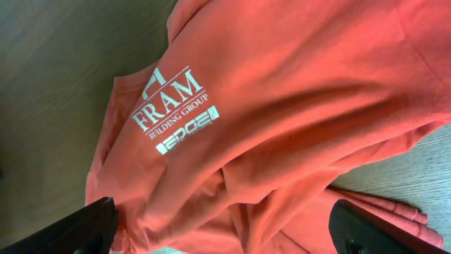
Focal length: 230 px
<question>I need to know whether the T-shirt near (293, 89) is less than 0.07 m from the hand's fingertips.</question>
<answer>no</answer>
